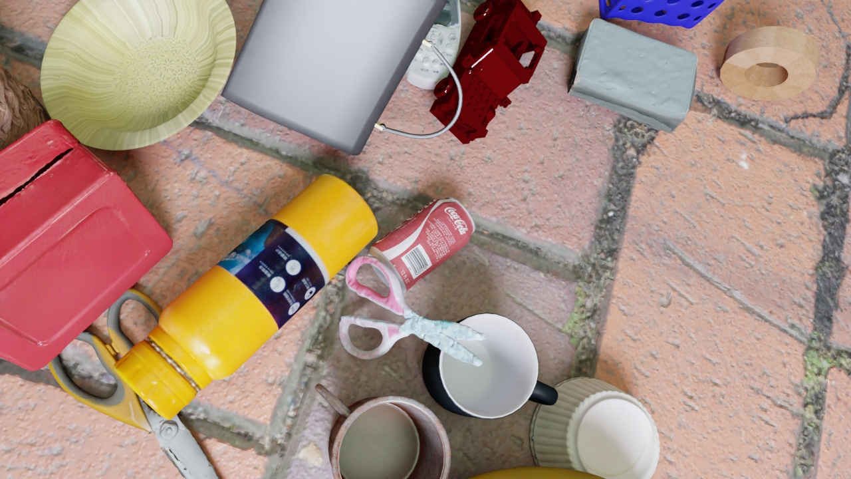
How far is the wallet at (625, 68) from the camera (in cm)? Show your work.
Edges: (576, 55), (692, 98)
Physical size parallel to the image plane ≈ 13.5 cm
Size in the image = √((692 - 576)² + (98 - 55)²) = 124 px
Focal length ≈ 610 px
Distance = focal length × physical size / size in the image = 610 × 13.5 / 124 = 66.4 cm
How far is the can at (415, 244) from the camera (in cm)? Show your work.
Edges: (389, 266), (465, 208)
Physical size parallel to the image plane ≈ 9.1 cm
Size in the image = √((465 - 389)² + (266 - 208)²) = 96 px
Distance = focal length × physical size / size in the image = 610 × 9.1 / 96 = 57.8 cm
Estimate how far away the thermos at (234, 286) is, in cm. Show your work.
Edges: (139, 396), (355, 190)
Physical size parallel to the image plane ≈ 25.4 cm
Size in the image = √((355 - 139)² + (396 - 190)²) = 298 px
Distance = focal length × physical size / size in the image = 610 × 25.4 / 298 = 52.0 cm
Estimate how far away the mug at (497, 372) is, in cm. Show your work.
Edges: (426, 387), (555, 388)
Physical size parallel to the image plane ≈ 11.4 cm
Size in the image = √((555 - 426)² + (388 - 387)²) = 129 px
Distance = focal length × physical size / size in the image = 610 × 11.4 / 129 = 53.9 cm
